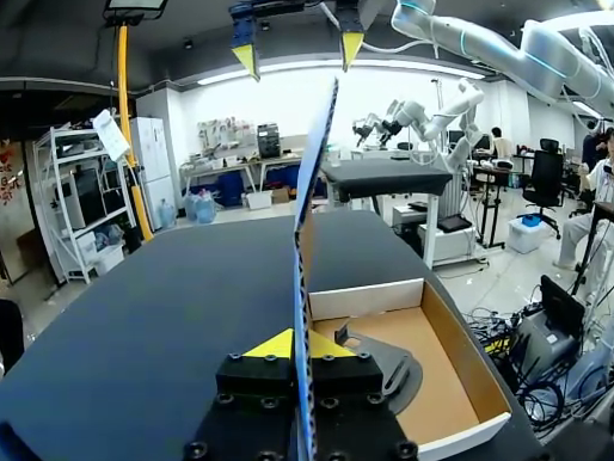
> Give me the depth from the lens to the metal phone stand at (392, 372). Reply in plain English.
The metal phone stand at (392, 372) sits 16.9 centimeters from the camera.
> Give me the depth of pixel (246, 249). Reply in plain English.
Pixel (246, 249) sits 51.8 centimeters from the camera.
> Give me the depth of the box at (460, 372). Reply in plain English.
The box at (460, 372) sits 16.8 centimeters from the camera.
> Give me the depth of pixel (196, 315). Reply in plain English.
Pixel (196, 315) sits 30.6 centimeters from the camera.
